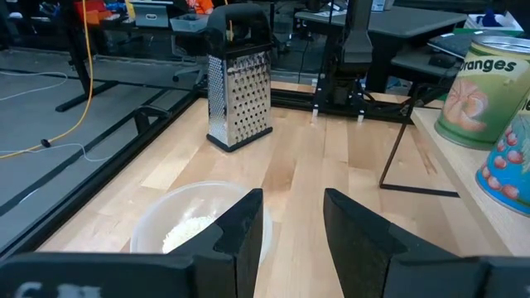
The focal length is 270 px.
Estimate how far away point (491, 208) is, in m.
0.21
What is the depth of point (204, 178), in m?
0.45
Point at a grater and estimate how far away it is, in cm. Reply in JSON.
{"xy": [238, 58], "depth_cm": 44.3}
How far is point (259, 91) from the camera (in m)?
0.51
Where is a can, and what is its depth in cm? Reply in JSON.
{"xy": [490, 88], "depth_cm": 25.0}
